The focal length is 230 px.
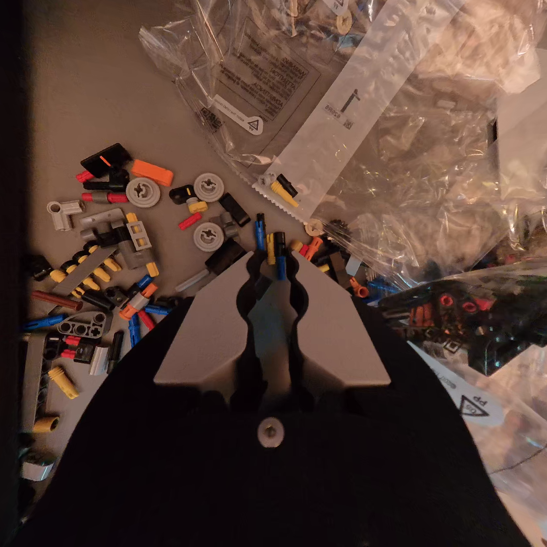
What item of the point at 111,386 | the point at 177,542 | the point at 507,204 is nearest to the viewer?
the point at 177,542

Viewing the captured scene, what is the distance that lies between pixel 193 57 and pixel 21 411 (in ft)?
0.736

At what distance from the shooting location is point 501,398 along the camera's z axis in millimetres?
142

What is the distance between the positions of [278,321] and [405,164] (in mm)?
149

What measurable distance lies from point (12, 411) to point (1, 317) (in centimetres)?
5.0

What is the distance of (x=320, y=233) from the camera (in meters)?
0.160

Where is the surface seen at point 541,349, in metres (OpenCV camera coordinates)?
(0.160, 0.045, 0.137)

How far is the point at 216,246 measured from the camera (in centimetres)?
14.7

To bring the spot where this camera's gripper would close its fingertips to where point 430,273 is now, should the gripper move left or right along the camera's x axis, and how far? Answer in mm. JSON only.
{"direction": "right", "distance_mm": 109}

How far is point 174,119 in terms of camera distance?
149 mm

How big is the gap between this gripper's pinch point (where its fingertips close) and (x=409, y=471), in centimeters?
12.3

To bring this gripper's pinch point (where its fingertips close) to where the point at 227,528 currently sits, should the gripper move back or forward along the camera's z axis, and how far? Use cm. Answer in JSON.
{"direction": "back", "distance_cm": 11.5}

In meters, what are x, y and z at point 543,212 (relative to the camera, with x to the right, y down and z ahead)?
(0.204, -0.046, 0.173)

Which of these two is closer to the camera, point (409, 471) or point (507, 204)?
point (409, 471)

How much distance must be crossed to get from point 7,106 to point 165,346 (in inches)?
6.55

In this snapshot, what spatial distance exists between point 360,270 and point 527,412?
0.126m

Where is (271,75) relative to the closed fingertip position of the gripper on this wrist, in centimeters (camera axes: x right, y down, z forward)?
(-0.2, -12.1, 0.5)

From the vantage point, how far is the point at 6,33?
4.83 inches

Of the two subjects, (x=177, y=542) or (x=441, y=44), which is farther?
(x=441, y=44)

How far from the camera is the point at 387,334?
0.256ft

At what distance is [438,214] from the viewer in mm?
169

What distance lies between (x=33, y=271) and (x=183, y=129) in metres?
0.122

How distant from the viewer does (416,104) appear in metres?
0.172

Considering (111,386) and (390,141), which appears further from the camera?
(390,141)

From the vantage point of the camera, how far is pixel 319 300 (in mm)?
93

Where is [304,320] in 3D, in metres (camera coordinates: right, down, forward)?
(0.011, 0.017, 0.083)

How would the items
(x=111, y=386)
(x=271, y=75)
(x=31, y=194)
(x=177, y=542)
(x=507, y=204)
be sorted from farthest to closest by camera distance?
1. (x=507, y=204)
2. (x=271, y=75)
3. (x=31, y=194)
4. (x=111, y=386)
5. (x=177, y=542)
